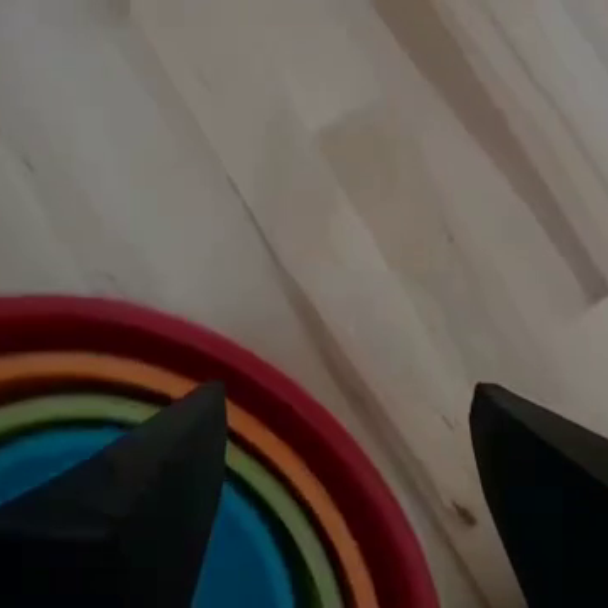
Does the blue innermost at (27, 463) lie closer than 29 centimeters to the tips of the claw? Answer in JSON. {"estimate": true}
